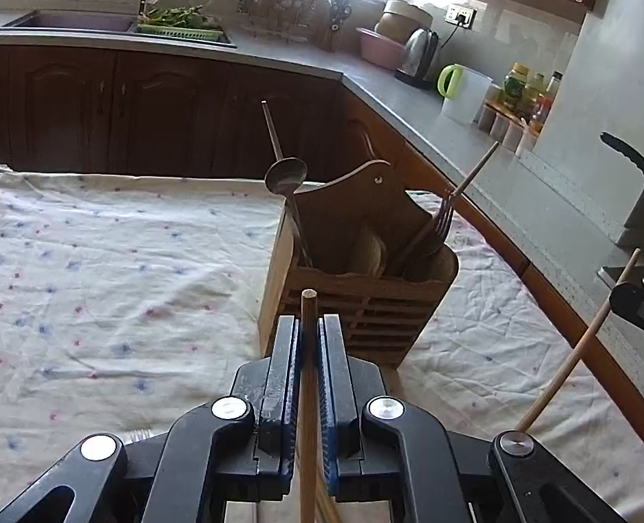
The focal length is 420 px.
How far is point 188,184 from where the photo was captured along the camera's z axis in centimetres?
56.1

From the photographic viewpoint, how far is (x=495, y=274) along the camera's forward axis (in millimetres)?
621

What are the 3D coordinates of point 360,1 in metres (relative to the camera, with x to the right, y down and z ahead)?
(0.177, -1.094, 1.558)

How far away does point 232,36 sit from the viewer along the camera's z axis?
4.434 ft

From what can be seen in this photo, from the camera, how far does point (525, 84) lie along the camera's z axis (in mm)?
1199

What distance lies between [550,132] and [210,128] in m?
1.01

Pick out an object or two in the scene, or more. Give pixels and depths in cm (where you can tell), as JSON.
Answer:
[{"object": "metal spoon", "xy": [286, 174], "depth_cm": 31.6}, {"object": "kettle", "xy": [420, 57], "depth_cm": 138.5}, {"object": "wooden chopstick", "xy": [307, 428]}, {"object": "sink", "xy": [76, 21]}, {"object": "wooden utensil holder", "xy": [359, 283], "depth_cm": 33.5}, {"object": "fork", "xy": [437, 219], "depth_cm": 38.4}]

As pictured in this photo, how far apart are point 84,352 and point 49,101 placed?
1100 mm

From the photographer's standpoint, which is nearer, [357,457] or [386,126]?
[357,457]

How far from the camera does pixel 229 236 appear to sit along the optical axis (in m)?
0.52

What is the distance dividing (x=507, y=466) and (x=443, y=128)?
1.09 m

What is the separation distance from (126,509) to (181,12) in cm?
148.4

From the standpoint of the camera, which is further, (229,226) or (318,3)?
(318,3)

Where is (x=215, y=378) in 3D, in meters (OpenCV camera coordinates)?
(-0.092, 0.103, 0.352)

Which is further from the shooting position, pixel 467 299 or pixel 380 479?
pixel 467 299

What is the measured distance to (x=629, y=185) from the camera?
736 mm

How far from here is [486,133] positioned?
117.8 cm

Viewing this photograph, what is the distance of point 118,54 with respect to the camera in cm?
102.7
